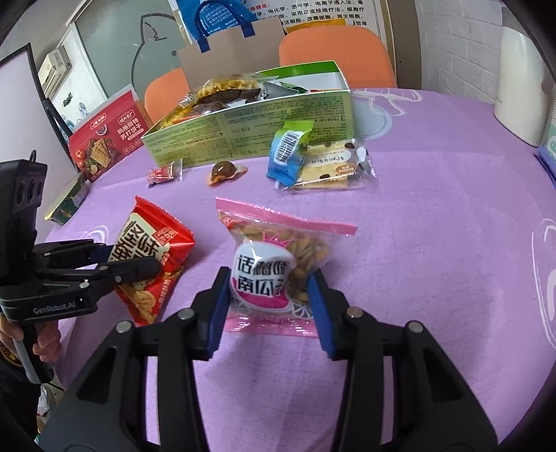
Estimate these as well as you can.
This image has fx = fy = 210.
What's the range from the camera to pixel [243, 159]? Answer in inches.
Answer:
10.0 inches from the camera.
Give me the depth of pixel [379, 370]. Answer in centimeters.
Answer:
Somewhere near 4.6 centimeters.
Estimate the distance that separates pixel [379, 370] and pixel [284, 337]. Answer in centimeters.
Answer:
7.7 centimeters
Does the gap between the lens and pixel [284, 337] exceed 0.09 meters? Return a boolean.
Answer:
True
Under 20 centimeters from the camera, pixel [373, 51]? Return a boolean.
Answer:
False
